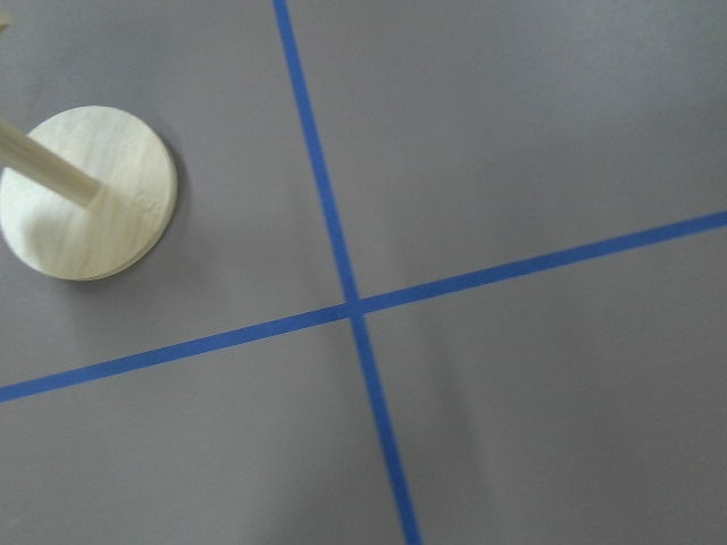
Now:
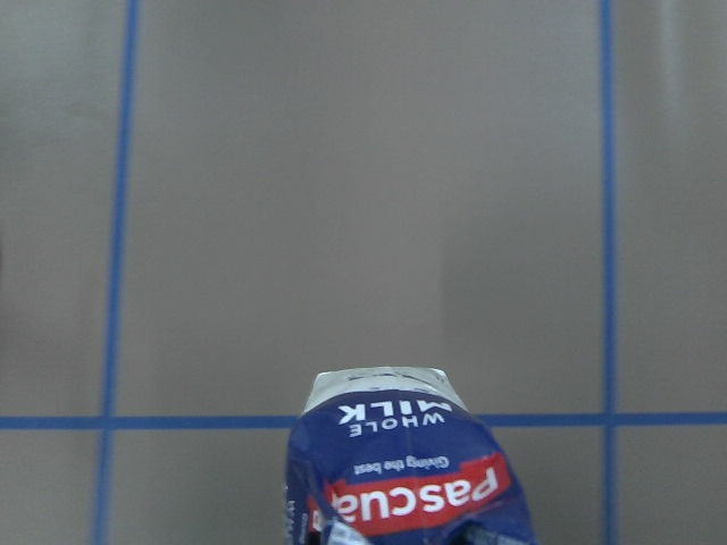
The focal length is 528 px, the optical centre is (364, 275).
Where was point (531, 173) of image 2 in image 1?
out of view
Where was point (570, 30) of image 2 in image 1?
out of view
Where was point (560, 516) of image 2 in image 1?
out of view
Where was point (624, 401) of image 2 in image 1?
out of view
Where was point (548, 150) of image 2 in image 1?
out of view
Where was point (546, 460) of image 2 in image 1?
out of view
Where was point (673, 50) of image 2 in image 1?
out of view
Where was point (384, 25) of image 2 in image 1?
out of view
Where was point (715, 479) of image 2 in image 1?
out of view
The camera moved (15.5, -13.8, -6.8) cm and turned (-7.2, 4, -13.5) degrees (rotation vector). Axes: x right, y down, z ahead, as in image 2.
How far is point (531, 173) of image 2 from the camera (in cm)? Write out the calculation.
Match in image 1: out of view, so can't triangulate
Estimated depth ≈ 44.2 cm
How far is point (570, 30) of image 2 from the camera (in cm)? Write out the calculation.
Match in image 1: out of view, so can't triangulate
Estimated depth ≈ 45.2 cm
